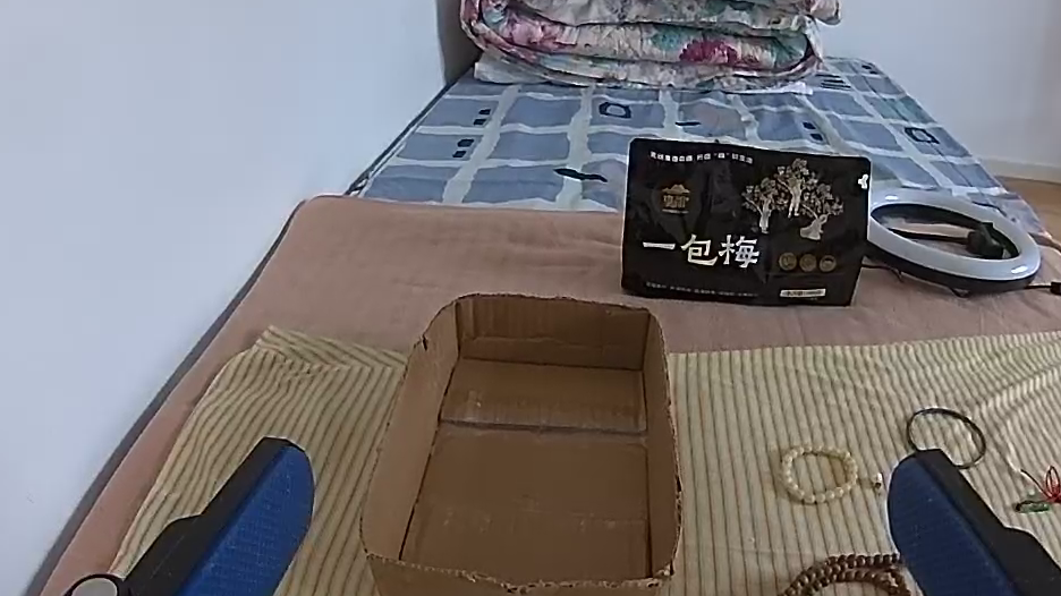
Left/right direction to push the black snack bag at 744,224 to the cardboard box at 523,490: left.
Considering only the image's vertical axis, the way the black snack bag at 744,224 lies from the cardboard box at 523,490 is up.
